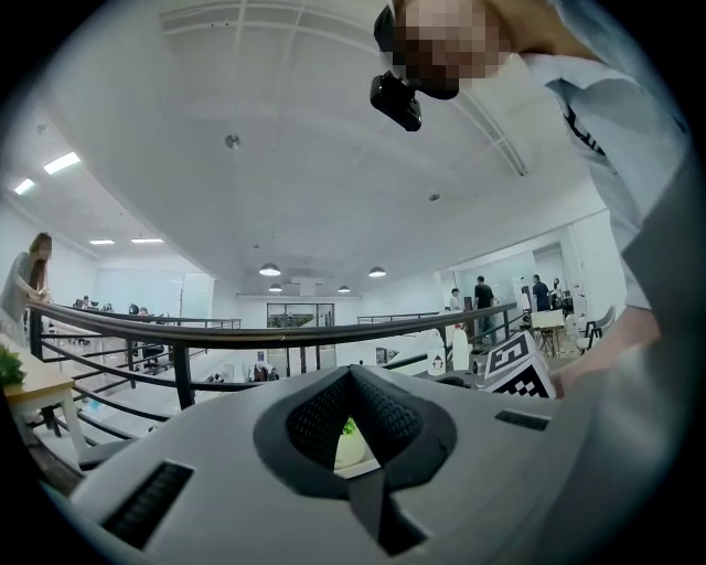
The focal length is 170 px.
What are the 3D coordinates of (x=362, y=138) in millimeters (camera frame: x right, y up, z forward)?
(106, 2213, 2075)

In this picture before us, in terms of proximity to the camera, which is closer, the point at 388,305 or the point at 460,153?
the point at 460,153

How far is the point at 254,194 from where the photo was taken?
2.903 meters

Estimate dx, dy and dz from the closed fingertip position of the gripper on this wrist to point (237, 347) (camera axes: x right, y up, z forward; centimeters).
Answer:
(-46.7, -19.7, 43.7)

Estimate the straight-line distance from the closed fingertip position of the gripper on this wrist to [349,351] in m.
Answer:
8.201

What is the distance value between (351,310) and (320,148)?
18.256 feet

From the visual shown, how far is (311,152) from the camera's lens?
2.266m

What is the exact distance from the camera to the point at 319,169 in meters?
2.618

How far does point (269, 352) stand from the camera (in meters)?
7.707

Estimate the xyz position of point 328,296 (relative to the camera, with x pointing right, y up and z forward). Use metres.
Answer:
(-1.146, -0.566, 6.917)

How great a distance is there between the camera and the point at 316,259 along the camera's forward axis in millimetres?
6348

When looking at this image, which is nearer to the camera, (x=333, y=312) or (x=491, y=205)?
(x=491, y=205)

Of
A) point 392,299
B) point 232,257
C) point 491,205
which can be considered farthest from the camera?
point 392,299

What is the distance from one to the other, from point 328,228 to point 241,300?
4472 millimetres

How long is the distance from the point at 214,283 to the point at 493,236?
7.429 m

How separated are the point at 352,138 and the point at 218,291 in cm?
539.5

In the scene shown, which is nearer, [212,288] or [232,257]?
[212,288]

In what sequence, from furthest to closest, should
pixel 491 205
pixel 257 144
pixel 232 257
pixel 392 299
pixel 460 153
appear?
pixel 392 299 > pixel 232 257 > pixel 491 205 > pixel 460 153 > pixel 257 144

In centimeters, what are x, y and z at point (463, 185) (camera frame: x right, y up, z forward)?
(239.5, 214.8, 299.3)

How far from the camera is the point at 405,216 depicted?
4156 millimetres

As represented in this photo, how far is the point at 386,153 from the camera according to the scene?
236.4 cm

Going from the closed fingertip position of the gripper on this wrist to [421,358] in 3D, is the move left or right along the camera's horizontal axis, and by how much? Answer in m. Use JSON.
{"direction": "right", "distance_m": 0.398}

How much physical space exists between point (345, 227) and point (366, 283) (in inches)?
108.96

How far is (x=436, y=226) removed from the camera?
425.2 centimetres

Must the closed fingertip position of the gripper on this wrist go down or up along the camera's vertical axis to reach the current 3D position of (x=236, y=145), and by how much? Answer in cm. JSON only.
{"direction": "up", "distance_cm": 156.8}

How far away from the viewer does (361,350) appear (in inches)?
296.50

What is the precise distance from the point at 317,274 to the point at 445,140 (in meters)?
6.296
